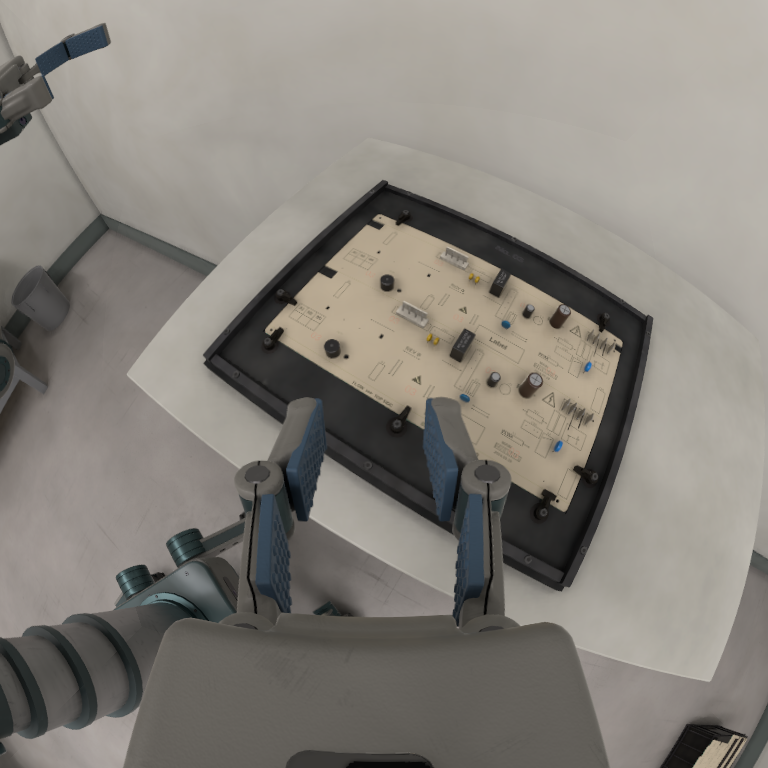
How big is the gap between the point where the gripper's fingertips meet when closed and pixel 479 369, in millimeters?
158

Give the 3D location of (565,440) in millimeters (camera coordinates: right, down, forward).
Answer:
(137, 43, 245)

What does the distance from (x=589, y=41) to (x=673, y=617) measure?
22.27 inches

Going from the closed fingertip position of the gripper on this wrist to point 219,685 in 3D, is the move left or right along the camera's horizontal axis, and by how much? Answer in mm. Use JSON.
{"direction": "left", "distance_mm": 20}

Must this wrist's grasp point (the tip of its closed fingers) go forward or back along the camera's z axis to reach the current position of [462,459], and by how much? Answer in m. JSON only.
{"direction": "back", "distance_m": 0.027}

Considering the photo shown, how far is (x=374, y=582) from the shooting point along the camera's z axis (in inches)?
35.45

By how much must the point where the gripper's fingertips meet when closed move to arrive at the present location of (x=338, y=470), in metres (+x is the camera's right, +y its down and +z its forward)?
(-0.028, 0.038, 0.111)

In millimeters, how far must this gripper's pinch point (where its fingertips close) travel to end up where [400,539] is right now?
124

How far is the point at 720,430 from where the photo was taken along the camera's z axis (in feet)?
0.83

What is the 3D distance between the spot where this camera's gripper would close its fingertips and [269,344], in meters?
0.17

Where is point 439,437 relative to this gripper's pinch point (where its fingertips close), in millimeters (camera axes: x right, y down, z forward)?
(22, -5, -17)

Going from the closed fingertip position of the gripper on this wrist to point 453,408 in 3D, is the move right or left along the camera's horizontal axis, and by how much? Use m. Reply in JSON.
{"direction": "right", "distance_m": 0.030}

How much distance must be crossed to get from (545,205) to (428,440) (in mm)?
382

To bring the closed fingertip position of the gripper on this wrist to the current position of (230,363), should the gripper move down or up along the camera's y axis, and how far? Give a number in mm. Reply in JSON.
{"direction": "up", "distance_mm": 39}

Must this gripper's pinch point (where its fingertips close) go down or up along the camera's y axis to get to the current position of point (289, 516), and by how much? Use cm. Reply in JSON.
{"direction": "down", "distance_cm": 1.9}

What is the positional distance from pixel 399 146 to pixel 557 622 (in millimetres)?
556

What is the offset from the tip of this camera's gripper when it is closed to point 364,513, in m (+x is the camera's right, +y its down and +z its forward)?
(-0.009, 0.066, 0.099)

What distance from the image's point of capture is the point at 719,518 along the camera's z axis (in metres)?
0.22

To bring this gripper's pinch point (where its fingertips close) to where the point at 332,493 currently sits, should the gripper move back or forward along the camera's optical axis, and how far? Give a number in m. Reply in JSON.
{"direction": "forward", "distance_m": 0.105}

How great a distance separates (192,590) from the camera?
53.5 centimetres
